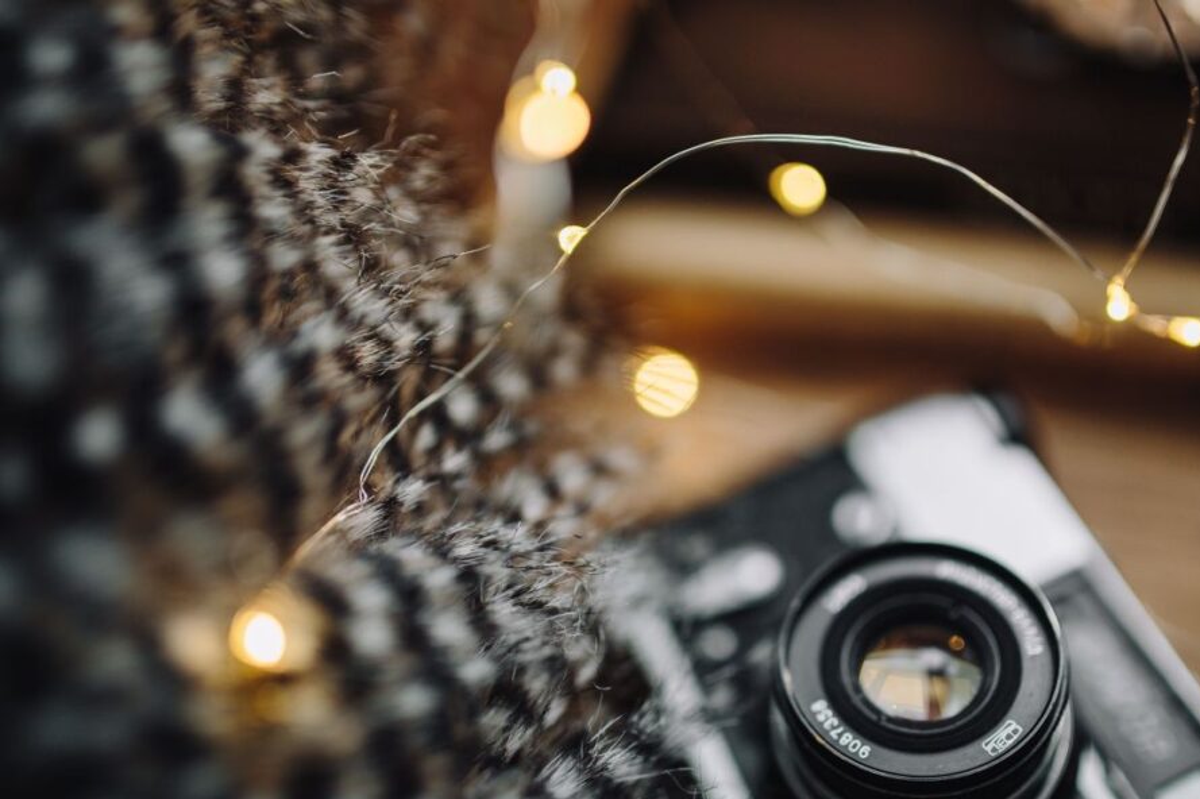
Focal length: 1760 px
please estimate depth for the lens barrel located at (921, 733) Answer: Depth: 27.3 cm.
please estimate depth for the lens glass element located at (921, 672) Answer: Depth: 29.2 cm.
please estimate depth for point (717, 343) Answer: Depth: 38.6 cm.
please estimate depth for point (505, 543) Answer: Depth: 25.9 cm.
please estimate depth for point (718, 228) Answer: Depth: 38.3 cm.
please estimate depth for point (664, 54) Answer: Depth: 39.2 cm.
